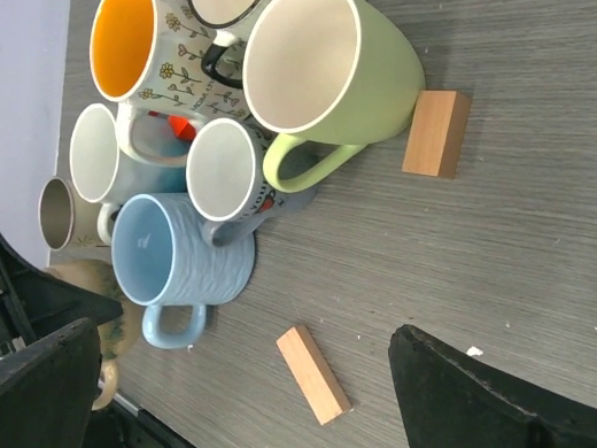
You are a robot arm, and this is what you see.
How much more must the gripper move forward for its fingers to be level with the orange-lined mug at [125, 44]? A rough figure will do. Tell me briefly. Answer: About 12 inches, forward only.
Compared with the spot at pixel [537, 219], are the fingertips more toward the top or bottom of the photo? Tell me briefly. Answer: The fingertips are closer to the bottom edge than the spot at pixel [537, 219].
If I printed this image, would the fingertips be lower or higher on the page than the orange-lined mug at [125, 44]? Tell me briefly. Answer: In the image, the fingertips appear lower than the orange-lined mug at [125, 44].
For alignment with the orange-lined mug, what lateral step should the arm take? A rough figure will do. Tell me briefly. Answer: 4 inches left, approximately.
